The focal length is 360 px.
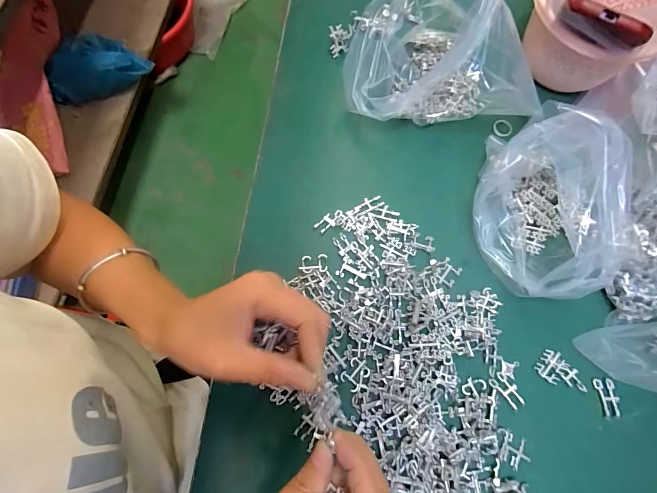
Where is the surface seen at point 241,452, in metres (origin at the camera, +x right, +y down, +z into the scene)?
(-0.076, 0.180, 0.312)

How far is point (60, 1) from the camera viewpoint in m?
1.175

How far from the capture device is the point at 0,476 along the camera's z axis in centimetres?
15.6

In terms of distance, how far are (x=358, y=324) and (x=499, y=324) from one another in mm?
141

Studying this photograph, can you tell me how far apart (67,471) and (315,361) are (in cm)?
13.4

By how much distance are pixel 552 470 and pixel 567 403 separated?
0.198ft

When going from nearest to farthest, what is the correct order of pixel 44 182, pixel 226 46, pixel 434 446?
pixel 44 182
pixel 434 446
pixel 226 46

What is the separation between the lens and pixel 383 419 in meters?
0.324

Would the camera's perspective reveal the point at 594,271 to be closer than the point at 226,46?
Yes

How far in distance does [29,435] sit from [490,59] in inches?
19.46

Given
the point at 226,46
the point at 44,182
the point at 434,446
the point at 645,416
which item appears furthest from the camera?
the point at 226,46

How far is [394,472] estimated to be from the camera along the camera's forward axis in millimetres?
299

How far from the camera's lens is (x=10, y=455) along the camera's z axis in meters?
0.160

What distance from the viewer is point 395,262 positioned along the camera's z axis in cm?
36.7

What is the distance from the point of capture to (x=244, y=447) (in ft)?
1.030

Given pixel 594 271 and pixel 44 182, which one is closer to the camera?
pixel 44 182

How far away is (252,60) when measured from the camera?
1307 millimetres

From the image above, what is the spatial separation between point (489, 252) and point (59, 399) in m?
0.357

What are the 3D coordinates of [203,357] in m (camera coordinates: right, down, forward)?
(-0.073, 0.065, 0.207)

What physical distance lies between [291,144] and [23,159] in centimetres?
24.4

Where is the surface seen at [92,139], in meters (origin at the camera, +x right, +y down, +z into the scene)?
(-0.648, -0.295, 0.982)

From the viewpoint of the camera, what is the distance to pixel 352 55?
0.392 m

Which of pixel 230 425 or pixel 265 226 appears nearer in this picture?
pixel 230 425
